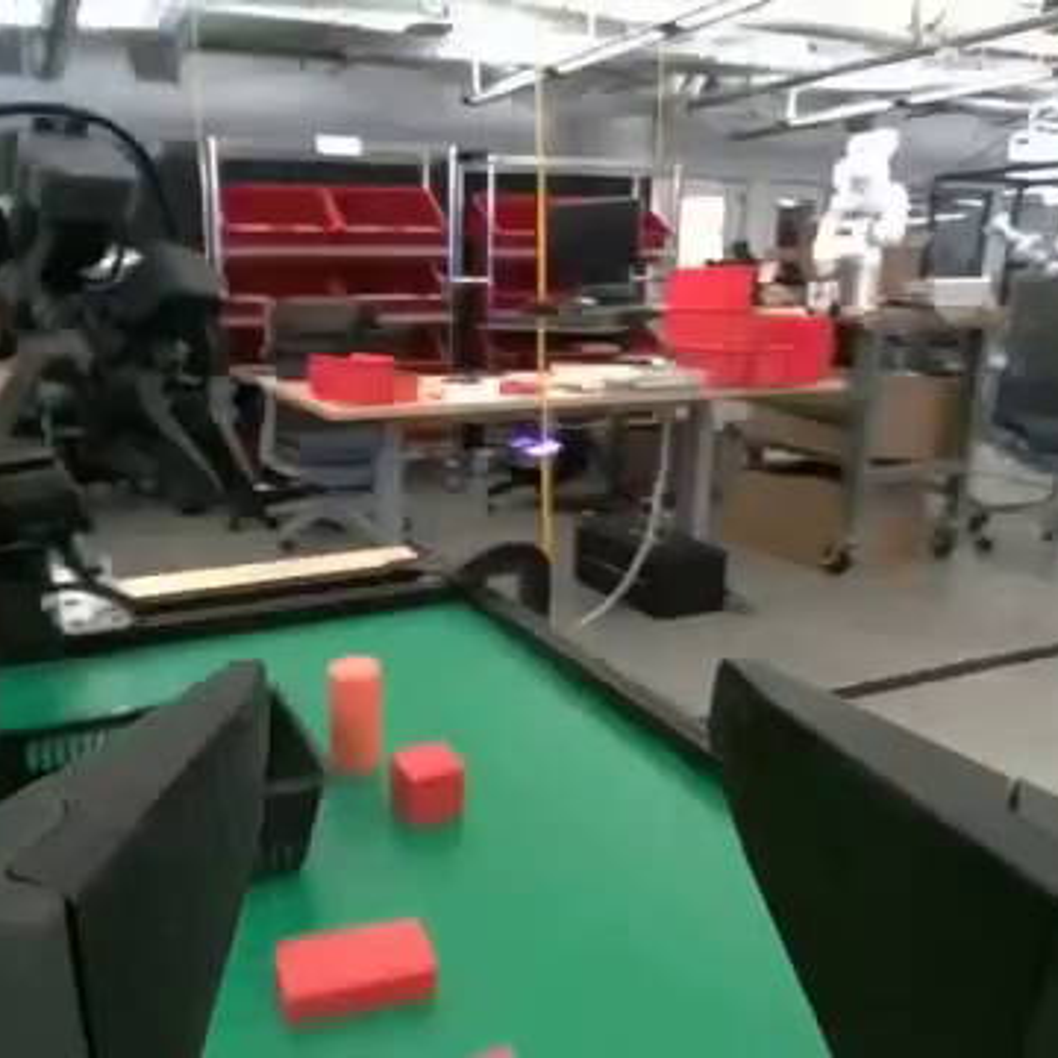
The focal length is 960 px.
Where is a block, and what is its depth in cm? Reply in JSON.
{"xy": [351, 971], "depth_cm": 35.9}
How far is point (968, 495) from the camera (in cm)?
359.1
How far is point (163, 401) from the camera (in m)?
0.515
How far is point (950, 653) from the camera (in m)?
2.699
